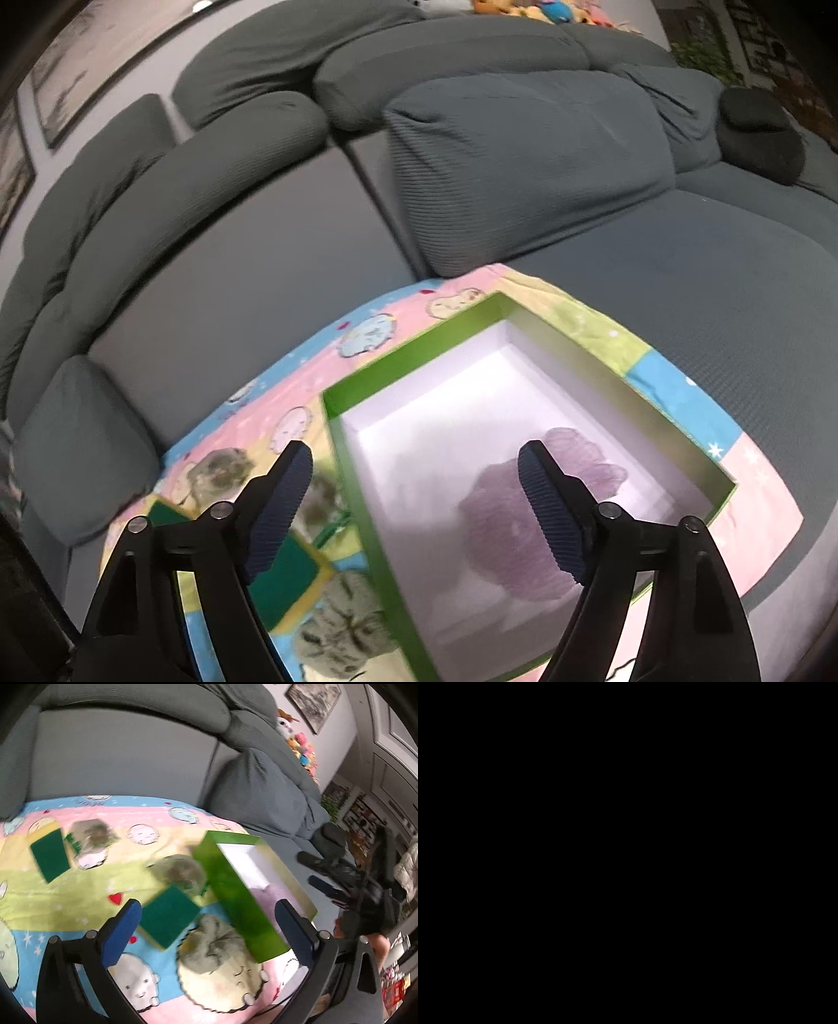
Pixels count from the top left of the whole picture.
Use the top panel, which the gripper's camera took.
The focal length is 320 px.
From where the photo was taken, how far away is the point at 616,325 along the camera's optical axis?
11.51 inches

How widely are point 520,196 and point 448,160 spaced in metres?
0.124

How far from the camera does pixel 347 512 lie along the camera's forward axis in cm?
25.5

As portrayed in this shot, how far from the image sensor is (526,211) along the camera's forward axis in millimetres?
444

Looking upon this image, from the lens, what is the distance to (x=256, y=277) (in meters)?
0.563

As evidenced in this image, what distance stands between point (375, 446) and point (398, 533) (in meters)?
0.100

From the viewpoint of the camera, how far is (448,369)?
1.075 ft

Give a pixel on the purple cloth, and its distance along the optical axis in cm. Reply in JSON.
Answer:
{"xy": [503, 520], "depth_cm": 19.2}

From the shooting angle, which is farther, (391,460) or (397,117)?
(397,117)

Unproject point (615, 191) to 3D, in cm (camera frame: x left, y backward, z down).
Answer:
(-37.2, -46.0, -31.2)

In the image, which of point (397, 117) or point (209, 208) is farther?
point (209, 208)

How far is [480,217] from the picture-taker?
447 mm

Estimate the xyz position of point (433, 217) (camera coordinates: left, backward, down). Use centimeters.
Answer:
(-2.7, -47.1, -22.0)

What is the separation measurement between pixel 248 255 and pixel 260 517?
606 mm

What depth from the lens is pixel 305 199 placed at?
54.4cm

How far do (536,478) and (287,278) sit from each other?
1.962 feet

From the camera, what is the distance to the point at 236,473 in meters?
0.364

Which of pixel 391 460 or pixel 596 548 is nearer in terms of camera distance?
pixel 596 548
